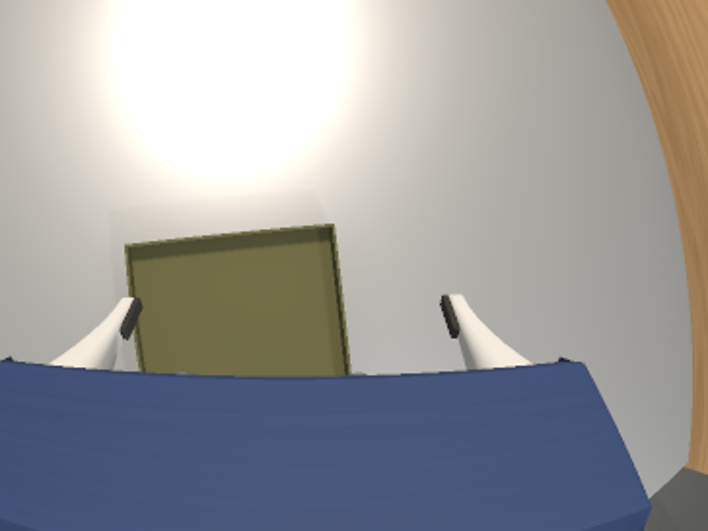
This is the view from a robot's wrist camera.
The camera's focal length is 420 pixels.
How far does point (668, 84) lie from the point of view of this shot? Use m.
About 0.465 metres.
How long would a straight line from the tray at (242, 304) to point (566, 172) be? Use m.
About 0.384 metres apart.
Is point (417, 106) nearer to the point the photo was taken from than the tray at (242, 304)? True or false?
False
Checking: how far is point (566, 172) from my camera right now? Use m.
Maybe 0.441 metres.
